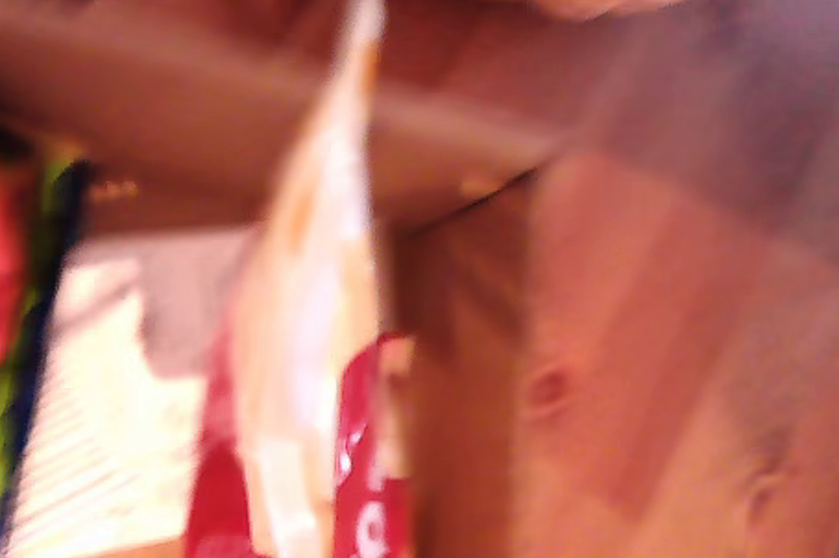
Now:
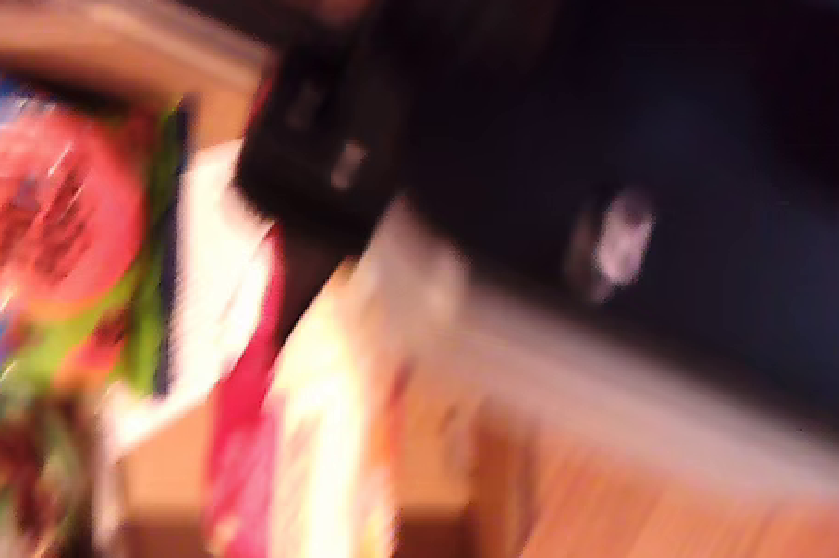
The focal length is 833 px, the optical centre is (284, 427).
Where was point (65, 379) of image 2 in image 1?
out of view
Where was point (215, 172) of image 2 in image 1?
[101, 271]
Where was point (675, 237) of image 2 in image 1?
moved
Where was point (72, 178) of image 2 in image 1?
out of view
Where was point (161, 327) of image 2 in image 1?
[3, 473]
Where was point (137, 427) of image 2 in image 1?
out of view
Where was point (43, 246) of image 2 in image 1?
out of view
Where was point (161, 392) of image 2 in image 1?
out of view
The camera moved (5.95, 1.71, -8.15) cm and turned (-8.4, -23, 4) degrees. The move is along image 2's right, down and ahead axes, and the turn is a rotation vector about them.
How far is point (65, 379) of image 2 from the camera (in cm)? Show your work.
Same point in image 1: out of view, so can't triangulate
Depth by eye ≈ 28.3 cm
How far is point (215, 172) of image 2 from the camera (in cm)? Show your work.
Same point in image 1: (101, 271)
Lens distortion: small
With the camera's turn undone = (101, 271) rotated by (8.4, 23, -4) degrees = (425, 142)
Shift in x = 425 - 215 = 210 px
Pixels from centre = 425 - 284 = 141 px
Depth = (focal length * move right - pixels from centre * move ahead) / shift = (833 * 5.95 - 141 * (-8.15)) / 210 = (4956.35 - (-1149.15)) / 210 = 6105.5 / 210 = 29.1 cm
